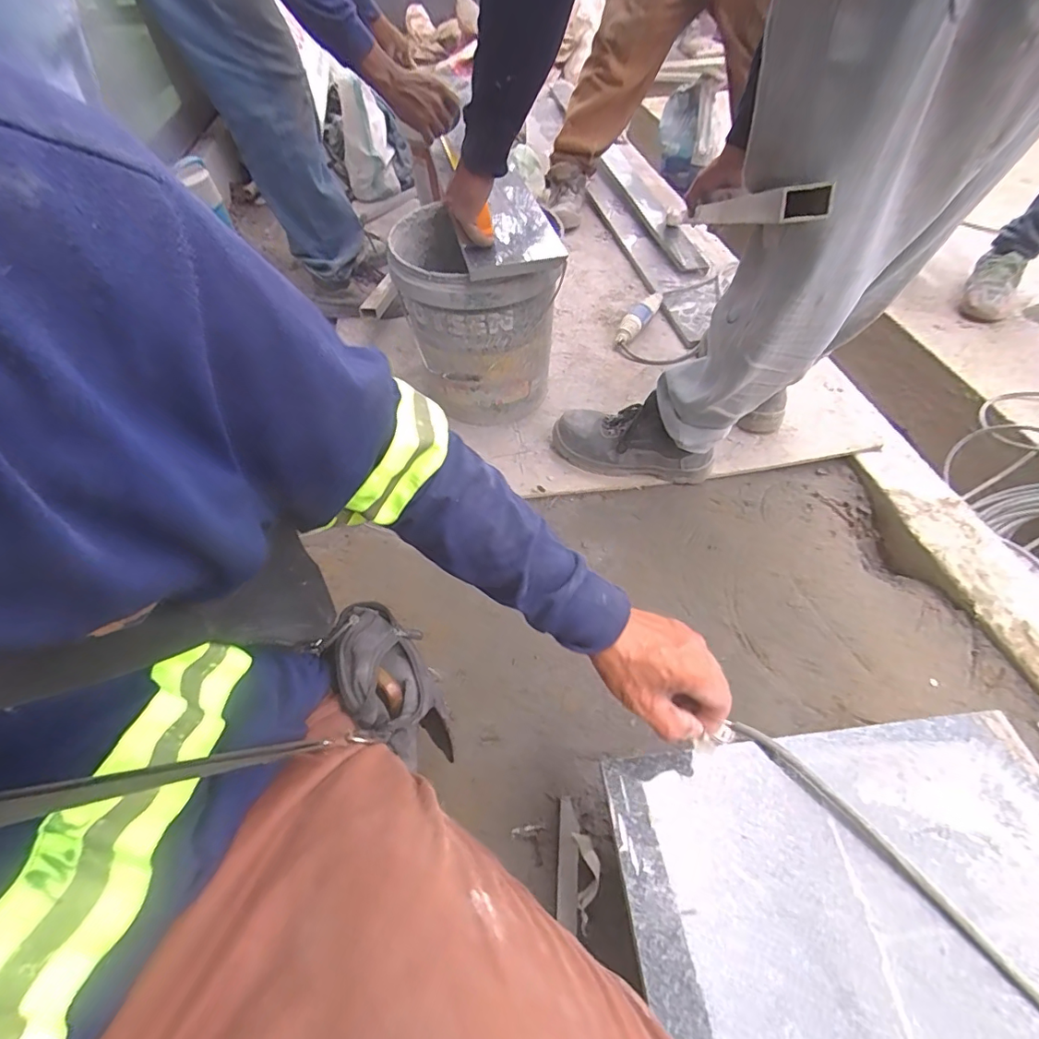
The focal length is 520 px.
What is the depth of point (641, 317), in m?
1.208
